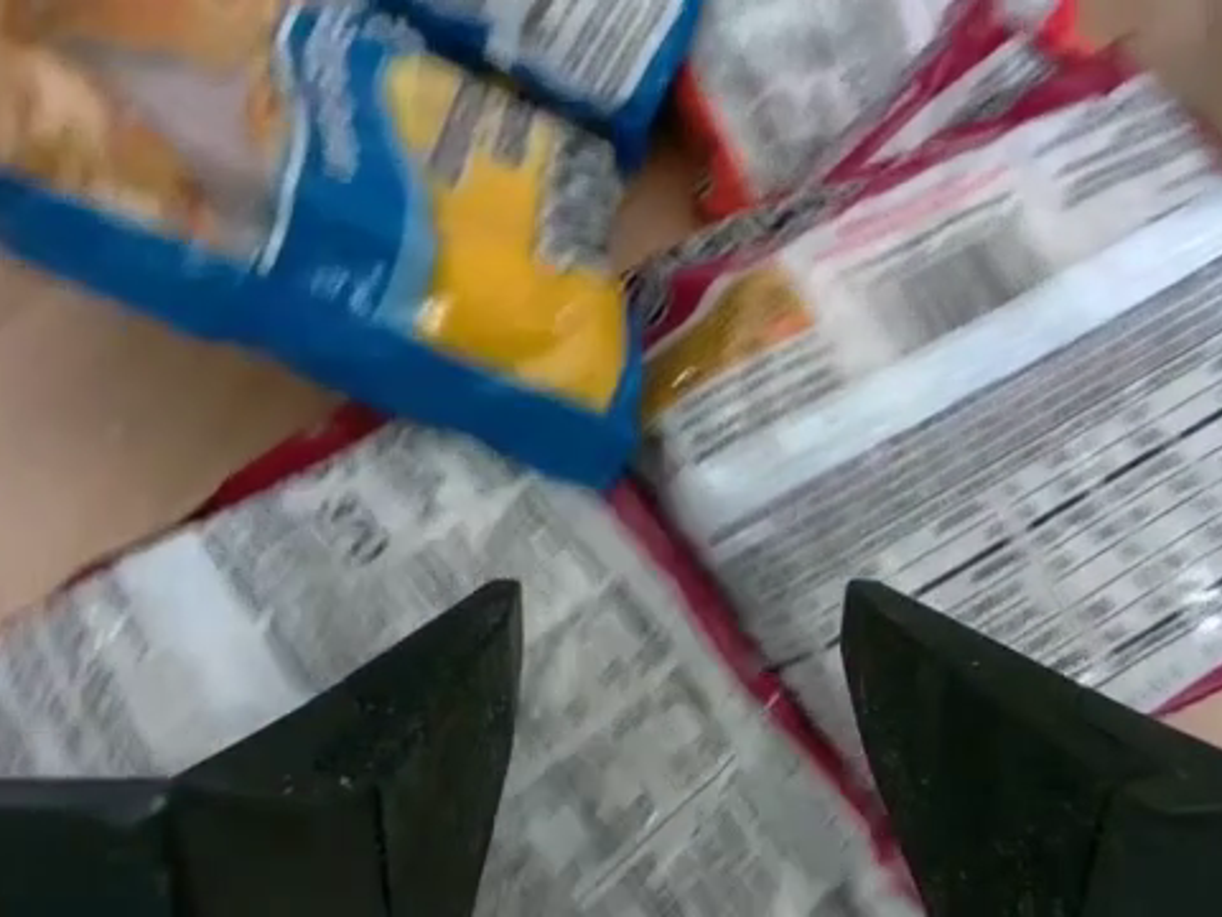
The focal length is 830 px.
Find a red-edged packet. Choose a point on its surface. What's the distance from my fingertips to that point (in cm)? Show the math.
Where the fingertips would meet: at (680, 612), depth ≈ 11.0 cm
Red-edged packet: at (1029, 393), depth ≈ 13.4 cm
Forward = object depth − fingertip depth = 13.4 − 11.0 = 2.4 cm
Right of the fingertips ≈ 6.0 cm
Down from the fingertips ≈ -3.1 cm
Total distance = √(forward² + right² + down²) = √(2.4² + 6.0² + (-3.1)²) = 7.2 cm
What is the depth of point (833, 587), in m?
0.126
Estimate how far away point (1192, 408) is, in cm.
13.5
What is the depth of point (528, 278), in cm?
12.8
